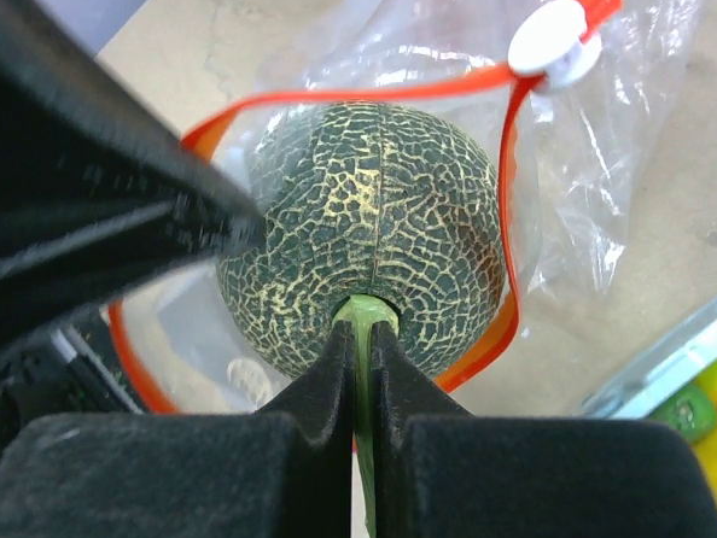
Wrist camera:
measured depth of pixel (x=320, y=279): 14.2 centimeters
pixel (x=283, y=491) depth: 3.5 centimeters
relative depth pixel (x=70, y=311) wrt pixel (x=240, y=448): 7.4 centimeters
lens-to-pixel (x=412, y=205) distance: 13.6 centimeters
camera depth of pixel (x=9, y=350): 9.9 centimeters
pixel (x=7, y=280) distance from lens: 9.6 centimeters
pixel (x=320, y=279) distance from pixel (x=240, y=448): 10.9 centimeters
